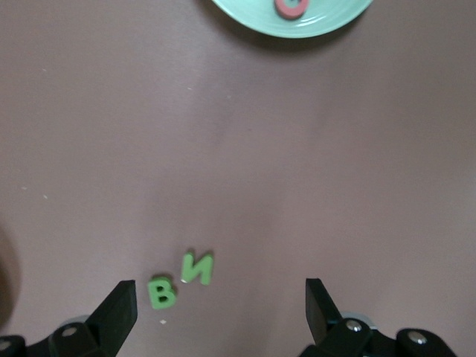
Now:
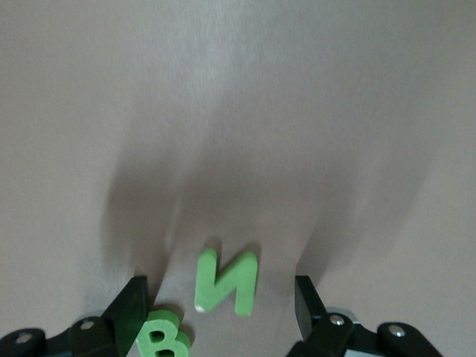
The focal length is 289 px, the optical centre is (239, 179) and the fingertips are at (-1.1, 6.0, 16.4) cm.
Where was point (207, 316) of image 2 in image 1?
[187, 283]
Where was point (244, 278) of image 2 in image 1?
[206, 267]
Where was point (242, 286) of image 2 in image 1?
[205, 270]
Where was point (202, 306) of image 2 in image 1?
[184, 279]
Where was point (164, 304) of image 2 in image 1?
[163, 273]
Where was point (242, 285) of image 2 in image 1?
[204, 270]
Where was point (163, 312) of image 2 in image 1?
[163, 277]
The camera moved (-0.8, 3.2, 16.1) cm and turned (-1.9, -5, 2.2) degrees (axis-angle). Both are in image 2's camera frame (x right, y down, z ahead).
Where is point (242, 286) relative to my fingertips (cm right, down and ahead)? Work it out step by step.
Match in image 1: (205, 270)
Lens distortion: small
Without the rotation = (205, 270) rotated by (1.9, 5, -2.2) degrees = (234, 260)
Parallax in y = 260 - 286 = -26 px
Pixels from centre = 260 - 179 = 81 px
Depth = (focal length * move down - pixels from centre * move ahead) / parallax = (289 * 3.2 - 81 * 16.1) / (-26) = (924.8 - 1304.1) / (-26) = -379.3 / (-26) = 14.6 cm
Right of the camera = (x - centre x) * depth / focal length = (242 - 239) * 14.6 / 289 = 0.2 cm
Down from the camera = (y - centre y) * depth / focal length = (286 - 179) * 14.6 / 289 = 5.4 cm
Offset = (right, down, depth) - fingertips = (0.2, 5.4, 14.6) - (-1.1, 6.0, 16.4) = (1.3, -0.6, -1.8) cm
Between the fingers? yes
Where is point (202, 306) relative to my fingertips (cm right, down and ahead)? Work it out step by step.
Match in image 1: (184, 279)
Lens distortion: small
Without the rotation = (184, 279) rotated by (1.9, 5, -2.2) degrees = (214, 269)
Parallax in y = 269 - 306 = -37 px
Pixels from centre = 269 - 179 = 90 px
Depth = (focal length * move down - pixels from centre * move ahead) / parallax = (289 * 3.2 - 90 * 16.1) / (-37) = (924.8 - 1449) / (-37) = -524.2 / (-37) = 14.2 cm
Right of the camera = (x - centre x) * depth / focal length = (202 - 239) * 14.2 / 289 = -1.8 cm
Down from the camera = (y - centre y) * depth / focal length = (306 - 179) * 14.2 / 289 = 6.2 cm
Offset = (right, down, depth) - fingertips = (-1.8, 6.2, 14.2) - (-1.1, 6.0, 16.4) = (-0.7, 0.2, -2.2) cm
Between the fingers? yes
